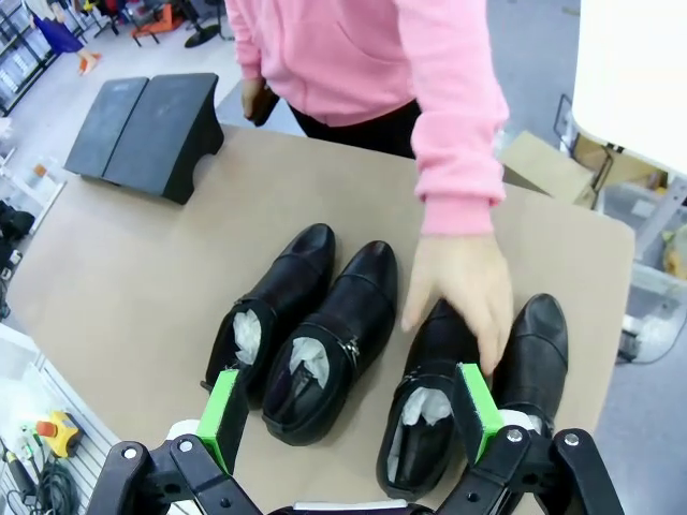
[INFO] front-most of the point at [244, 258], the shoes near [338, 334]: the shoes near [338, 334]
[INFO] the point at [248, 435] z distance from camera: 46.4 centimetres
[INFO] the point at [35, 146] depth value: 302.6 centimetres
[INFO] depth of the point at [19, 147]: 321.4 centimetres
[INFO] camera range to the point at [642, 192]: 121.3 centimetres
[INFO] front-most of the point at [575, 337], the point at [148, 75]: the point at [575, 337]
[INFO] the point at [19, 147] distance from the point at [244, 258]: 462.6 centimetres
